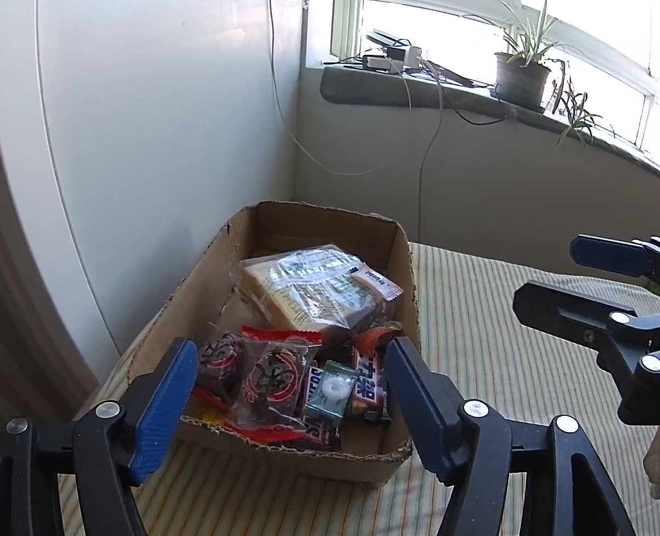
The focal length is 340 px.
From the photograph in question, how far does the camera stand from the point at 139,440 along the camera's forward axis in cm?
6.2

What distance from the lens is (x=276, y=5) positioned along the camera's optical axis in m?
0.429

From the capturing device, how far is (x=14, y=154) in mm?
113

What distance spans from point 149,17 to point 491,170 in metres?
0.707

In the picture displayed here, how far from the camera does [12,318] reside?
0.212 m

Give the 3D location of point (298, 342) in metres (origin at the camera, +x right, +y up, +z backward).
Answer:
(-0.021, -0.050, -0.223)

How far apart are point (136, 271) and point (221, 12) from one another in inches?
12.01

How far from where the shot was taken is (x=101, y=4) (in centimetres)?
13.5

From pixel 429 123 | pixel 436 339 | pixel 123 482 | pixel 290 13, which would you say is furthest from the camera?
pixel 429 123

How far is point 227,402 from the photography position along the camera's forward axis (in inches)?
7.99

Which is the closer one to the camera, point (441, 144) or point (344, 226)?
point (344, 226)

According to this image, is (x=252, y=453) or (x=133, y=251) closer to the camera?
(x=252, y=453)

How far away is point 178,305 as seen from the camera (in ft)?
0.748

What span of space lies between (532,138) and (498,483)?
78.1 cm

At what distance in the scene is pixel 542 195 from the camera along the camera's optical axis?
26.75 inches

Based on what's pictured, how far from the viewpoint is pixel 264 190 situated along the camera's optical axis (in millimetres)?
592

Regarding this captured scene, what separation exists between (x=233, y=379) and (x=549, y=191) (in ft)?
2.599

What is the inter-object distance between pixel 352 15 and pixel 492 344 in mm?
1356

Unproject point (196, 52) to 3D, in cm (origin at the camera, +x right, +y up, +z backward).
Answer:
(-13.1, 22.0, -27.4)

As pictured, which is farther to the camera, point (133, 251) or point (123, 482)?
point (133, 251)

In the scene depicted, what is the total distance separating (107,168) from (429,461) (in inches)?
10.37

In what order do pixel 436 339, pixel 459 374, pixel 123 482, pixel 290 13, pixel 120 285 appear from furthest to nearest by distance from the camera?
pixel 290 13, pixel 436 339, pixel 459 374, pixel 120 285, pixel 123 482

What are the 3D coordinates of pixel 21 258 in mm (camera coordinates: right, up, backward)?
(-192, 4, -147)
